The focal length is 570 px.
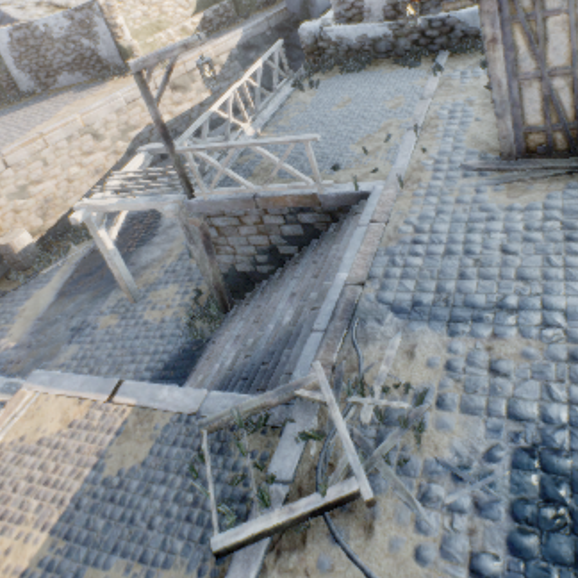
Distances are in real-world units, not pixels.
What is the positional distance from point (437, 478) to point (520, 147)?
557 centimetres

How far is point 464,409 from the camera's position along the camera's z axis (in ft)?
19.9

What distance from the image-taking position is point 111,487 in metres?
6.72

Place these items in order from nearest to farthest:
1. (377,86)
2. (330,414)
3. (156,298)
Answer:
(330,414) → (377,86) → (156,298)

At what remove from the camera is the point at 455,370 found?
6.44 metres

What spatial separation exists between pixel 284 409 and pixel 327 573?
1814 millimetres

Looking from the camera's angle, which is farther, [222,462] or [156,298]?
[156,298]

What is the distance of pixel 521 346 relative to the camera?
21.0ft

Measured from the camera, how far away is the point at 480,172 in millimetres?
9163

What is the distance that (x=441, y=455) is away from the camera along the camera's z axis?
5781 mm

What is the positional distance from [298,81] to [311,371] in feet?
34.0

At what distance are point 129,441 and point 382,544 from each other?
128 inches

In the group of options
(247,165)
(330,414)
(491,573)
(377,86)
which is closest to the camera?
(491,573)

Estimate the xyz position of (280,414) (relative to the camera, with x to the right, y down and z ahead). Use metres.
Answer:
(-0.09, 1.32, 6.73)

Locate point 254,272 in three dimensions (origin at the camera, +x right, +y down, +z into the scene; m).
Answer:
(-0.74, -0.47, 12.37)

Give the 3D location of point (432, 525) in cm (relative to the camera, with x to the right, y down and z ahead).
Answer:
(123, 193, 534)

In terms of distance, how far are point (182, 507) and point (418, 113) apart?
28.2ft

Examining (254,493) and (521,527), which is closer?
(521,527)

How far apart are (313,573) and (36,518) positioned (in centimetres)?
323

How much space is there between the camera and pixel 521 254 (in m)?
7.46

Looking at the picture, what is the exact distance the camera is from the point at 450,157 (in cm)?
978

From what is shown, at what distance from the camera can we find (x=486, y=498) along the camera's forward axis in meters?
5.37
